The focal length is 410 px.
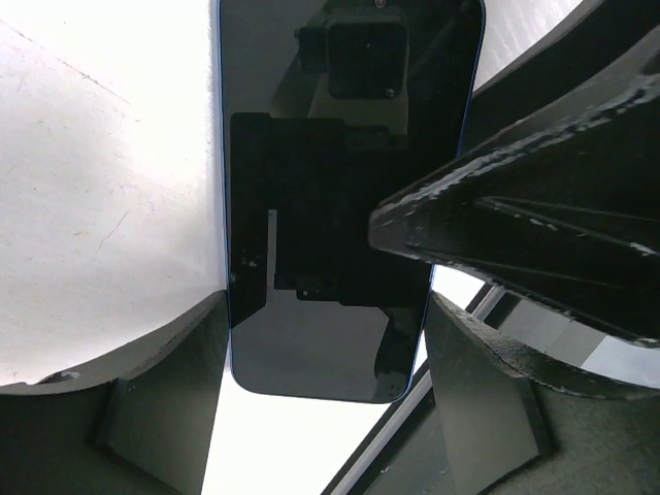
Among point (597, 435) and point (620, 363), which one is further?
point (620, 363)

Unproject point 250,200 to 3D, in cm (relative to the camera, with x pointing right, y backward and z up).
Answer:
(-2.6, -12.8, 1.7)

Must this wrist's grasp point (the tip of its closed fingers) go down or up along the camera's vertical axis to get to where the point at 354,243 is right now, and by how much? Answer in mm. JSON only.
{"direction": "up", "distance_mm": 20}

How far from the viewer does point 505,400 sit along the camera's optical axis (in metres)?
0.08

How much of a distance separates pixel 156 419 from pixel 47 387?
0.03 metres

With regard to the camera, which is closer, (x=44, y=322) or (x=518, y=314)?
(x=44, y=322)

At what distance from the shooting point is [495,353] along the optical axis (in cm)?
8.8

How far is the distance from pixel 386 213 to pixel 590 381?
0.07m

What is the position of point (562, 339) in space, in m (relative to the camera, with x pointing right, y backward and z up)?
(0.165, -0.288, -0.062)

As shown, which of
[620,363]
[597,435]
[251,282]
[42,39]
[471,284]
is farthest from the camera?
[620,363]

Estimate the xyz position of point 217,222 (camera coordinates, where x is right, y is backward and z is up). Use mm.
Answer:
(-39, -136, 11)

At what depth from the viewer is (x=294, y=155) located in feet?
0.40

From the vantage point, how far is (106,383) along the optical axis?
68 mm

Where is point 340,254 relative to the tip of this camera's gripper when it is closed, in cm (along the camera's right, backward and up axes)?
(0.5, 1.3, 1.7)

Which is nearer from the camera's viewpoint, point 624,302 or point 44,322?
point 624,302

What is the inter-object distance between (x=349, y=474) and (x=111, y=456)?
21.4cm

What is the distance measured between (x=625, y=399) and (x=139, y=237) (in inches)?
4.94

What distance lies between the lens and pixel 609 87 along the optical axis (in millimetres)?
78

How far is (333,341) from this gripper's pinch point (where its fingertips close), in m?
0.02

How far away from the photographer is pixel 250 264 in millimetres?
137

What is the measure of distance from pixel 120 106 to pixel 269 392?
11.7 centimetres

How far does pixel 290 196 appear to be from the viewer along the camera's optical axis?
0.13 metres

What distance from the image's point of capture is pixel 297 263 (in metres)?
0.14

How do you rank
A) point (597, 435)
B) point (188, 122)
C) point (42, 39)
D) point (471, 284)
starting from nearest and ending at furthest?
point (597, 435)
point (42, 39)
point (188, 122)
point (471, 284)

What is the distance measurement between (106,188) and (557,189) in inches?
4.70

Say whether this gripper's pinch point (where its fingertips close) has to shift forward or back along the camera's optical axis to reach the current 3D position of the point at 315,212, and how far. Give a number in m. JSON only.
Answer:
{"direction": "back", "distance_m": 0.020}

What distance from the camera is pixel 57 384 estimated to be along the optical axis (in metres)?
0.07
